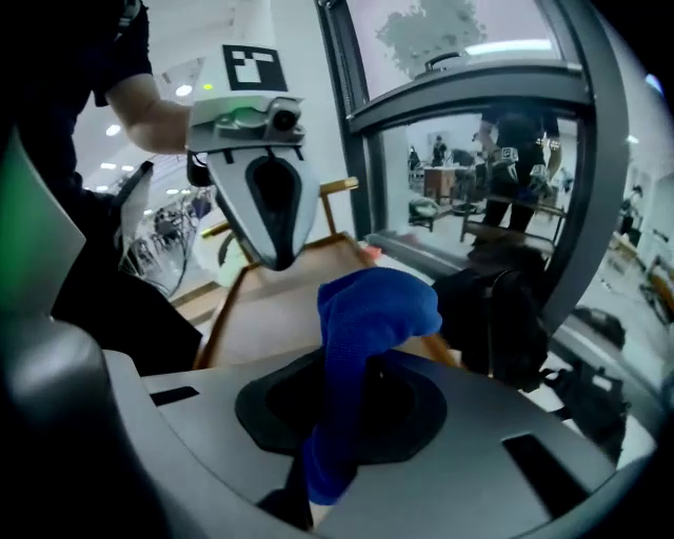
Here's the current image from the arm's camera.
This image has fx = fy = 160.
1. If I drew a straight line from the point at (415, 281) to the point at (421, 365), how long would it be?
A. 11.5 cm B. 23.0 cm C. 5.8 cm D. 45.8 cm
C
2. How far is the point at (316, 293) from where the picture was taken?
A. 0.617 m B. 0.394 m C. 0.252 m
C
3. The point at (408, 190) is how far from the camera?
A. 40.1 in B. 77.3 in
A
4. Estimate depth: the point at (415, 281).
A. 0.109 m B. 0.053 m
A
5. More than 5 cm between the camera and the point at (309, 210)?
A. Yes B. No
A
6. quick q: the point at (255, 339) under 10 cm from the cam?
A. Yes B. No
B
